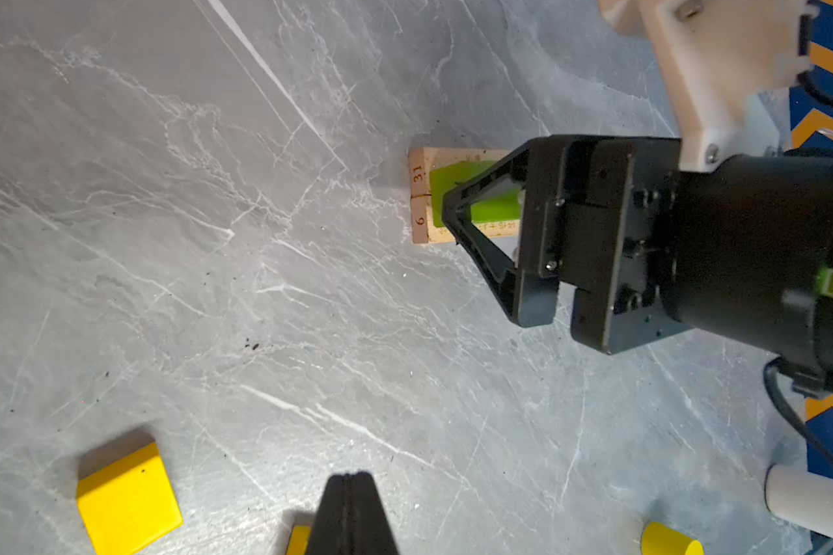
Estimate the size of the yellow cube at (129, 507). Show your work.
Physical size: about 3.3 cm
Edges: (108, 465), (148, 544)
Size in pixels = sqrt((148 - 108)^2 + (544 - 465)^2) = 89 px
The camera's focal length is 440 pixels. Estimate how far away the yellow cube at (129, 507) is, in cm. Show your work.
Distance = focal length * physical size / size in pixels = 440 * 3.3 / 89 = 16.3 cm
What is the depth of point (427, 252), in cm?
25.7
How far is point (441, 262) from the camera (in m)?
0.26
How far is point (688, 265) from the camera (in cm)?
14.0
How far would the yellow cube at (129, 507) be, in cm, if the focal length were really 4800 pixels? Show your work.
Distance = focal length * physical size / size in pixels = 4800 * 3.3 / 89 = 178.0 cm
